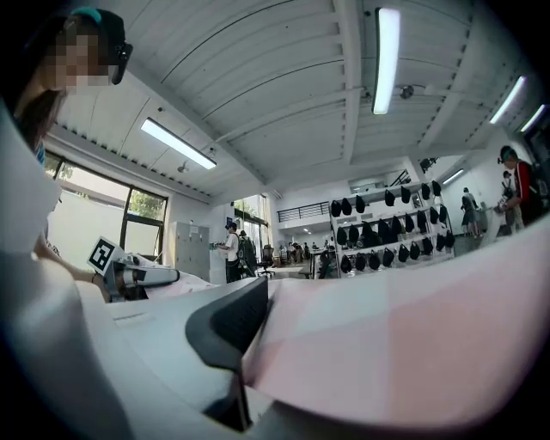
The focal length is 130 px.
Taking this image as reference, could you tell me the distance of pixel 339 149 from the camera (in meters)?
2.238

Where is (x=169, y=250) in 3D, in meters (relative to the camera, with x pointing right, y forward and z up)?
(-2.195, 2.232, -0.741)

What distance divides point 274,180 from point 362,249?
7.457ft

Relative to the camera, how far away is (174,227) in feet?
7.529

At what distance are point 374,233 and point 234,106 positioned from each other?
257.6 centimetres

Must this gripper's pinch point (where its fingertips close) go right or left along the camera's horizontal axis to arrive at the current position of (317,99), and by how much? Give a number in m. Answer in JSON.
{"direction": "right", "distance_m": 0.544}

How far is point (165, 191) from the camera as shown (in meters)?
2.490

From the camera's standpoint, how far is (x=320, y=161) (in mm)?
2578

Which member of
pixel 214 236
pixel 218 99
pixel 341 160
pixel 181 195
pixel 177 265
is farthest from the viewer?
pixel 214 236

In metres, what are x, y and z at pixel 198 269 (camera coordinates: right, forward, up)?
(-1.717, 2.537, -1.216)

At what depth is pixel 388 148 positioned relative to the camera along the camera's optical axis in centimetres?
206.1

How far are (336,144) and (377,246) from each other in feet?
6.083

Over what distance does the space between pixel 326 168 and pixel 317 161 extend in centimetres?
23.8

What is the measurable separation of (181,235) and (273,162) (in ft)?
7.952

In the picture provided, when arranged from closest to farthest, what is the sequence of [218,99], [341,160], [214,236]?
[218,99], [341,160], [214,236]

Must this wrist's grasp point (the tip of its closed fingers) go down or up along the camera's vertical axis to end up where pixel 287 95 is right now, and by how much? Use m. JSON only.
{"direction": "up", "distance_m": 1.513}

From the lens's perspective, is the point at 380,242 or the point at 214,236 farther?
the point at 214,236

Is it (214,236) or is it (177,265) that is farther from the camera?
(214,236)

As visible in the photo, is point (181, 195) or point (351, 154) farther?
point (181, 195)

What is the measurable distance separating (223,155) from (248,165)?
0.531 m

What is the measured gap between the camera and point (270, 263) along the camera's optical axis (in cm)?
459.5

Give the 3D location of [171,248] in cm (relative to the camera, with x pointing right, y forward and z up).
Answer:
(-211.9, 220.9, -69.2)

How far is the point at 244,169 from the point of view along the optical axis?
237.6 cm

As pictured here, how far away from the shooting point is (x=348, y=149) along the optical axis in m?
2.016

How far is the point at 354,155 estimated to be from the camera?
2.375 m

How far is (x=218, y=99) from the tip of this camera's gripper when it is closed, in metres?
1.925

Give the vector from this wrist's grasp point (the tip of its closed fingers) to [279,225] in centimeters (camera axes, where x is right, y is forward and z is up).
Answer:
(22.3, 581.6, -42.8)
